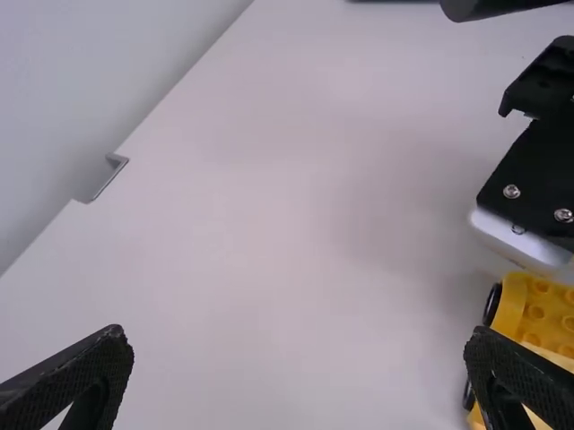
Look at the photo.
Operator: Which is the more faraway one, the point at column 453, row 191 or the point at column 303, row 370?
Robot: the point at column 453, row 191
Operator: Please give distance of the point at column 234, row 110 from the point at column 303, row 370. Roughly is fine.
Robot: 28 cm
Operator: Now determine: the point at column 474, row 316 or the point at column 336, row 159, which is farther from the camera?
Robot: the point at column 336, row 159
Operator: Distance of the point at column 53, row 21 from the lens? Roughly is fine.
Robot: 33 cm
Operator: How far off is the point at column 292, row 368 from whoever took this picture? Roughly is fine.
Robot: 22 cm
